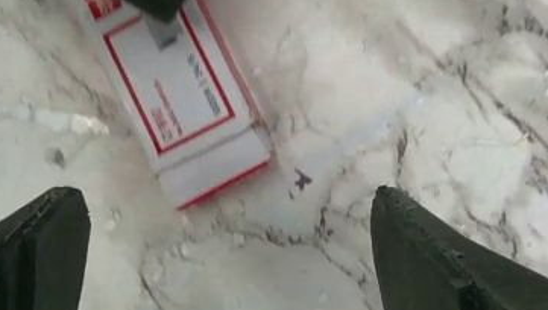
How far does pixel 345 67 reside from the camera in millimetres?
213

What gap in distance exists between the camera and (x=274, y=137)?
216 millimetres

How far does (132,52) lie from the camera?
204 millimetres

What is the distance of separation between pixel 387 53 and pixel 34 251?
135 millimetres

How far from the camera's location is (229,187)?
21.8 centimetres

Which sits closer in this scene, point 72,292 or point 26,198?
point 72,292

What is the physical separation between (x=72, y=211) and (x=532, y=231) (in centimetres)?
14.2

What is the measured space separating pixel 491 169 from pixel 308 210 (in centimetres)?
5.9

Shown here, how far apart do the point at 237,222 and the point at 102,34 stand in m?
0.075

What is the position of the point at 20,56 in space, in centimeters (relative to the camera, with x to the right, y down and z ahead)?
(-8.8, -3.4, 22.3)

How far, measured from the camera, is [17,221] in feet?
0.388

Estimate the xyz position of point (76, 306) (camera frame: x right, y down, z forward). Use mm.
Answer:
(-42, 32, 141)

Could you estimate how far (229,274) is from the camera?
21.9 centimetres

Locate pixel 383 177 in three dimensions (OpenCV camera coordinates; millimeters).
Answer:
(35, 7, 213)

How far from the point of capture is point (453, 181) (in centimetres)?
21.1

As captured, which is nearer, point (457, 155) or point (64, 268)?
point (64, 268)

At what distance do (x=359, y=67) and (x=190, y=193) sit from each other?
6.7 centimetres

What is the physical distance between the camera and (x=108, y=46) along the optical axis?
0.204m

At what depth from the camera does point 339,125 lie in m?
0.214

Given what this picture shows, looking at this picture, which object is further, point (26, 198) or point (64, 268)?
point (26, 198)
